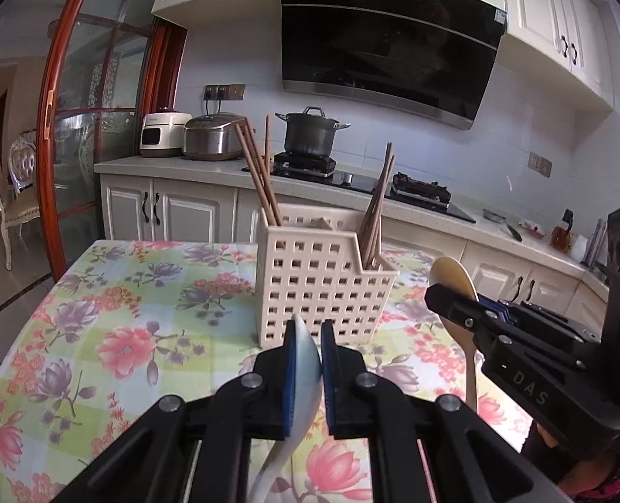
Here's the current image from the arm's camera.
lens-to-floral tablecloth seen at (106, 325) distance - 26.1 cm
the spot at pixel (268, 366) depth value - 8.5 cm
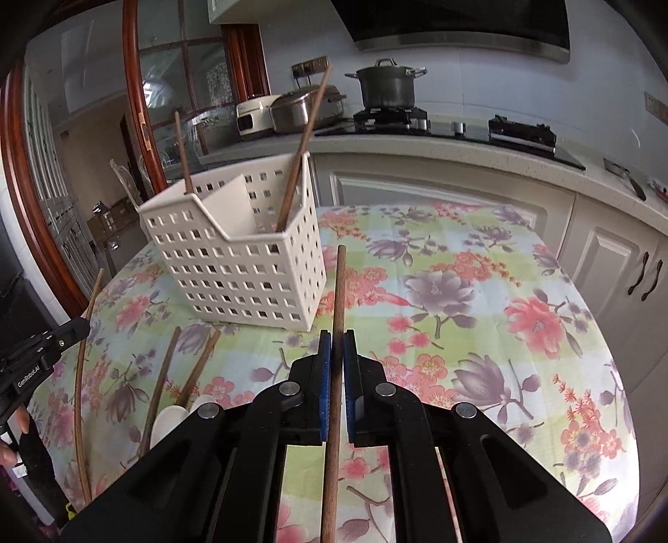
lens-to-pot seen at (385, 85) distance - 66.3 cm
the spot at pixel (221, 107) depth value - 125.3 cm
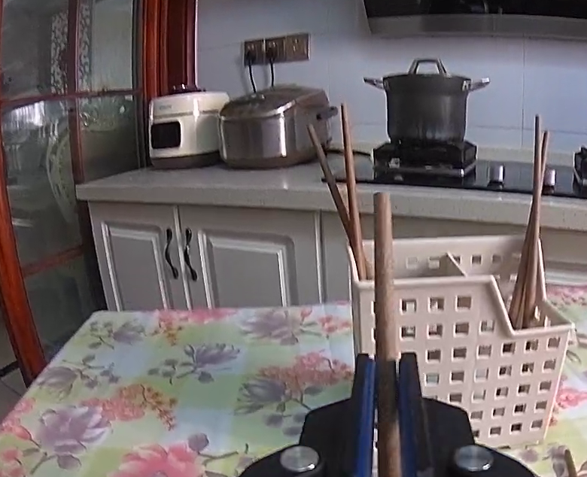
lens-to-spot at pixel (164, 366) distance - 47.1 cm
the round table seen at (104, 438) depth value - 35.5 cm
